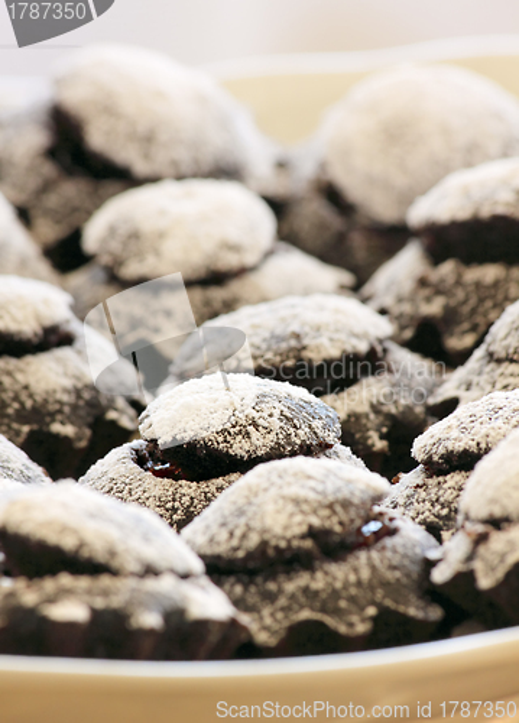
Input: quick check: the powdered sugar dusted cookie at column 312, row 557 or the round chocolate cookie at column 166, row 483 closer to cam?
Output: I'd say the powdered sugar dusted cookie.
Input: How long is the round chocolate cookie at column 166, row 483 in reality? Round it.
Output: I'd put the round chocolate cookie at column 166, row 483 at 3in.
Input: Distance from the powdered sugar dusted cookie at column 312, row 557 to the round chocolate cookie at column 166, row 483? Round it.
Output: Around 2in.
